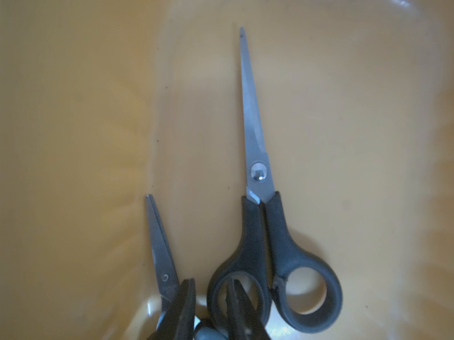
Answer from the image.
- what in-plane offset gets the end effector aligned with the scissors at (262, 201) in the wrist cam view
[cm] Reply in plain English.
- Along its own axes, the gripper should go toward the scissors at (262, 201) by 2.4 cm to the right and 3.3 cm up.
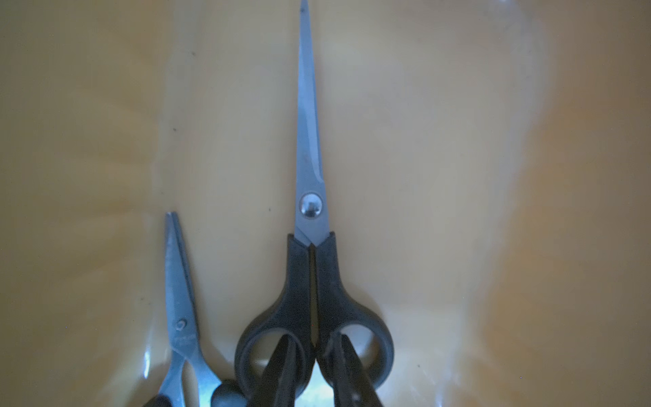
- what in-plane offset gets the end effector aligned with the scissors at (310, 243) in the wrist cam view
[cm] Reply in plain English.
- Along its own axes, the gripper should go toward the scissors at (310, 243) by 0.4 cm to the left and 3.4 cm up.
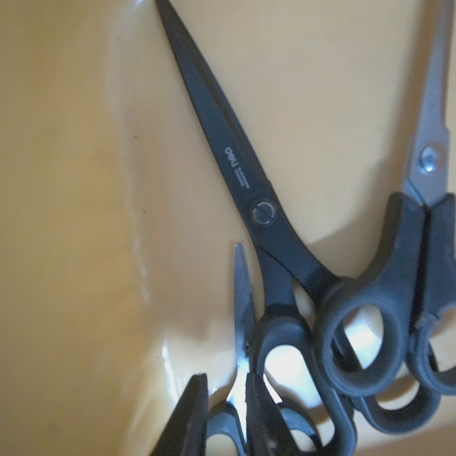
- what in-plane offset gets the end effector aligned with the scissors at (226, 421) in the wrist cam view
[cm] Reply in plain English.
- Along its own axes, the gripper should go toward the scissors at (226, 421) by 0.2 cm to the left and 2.7 cm down.
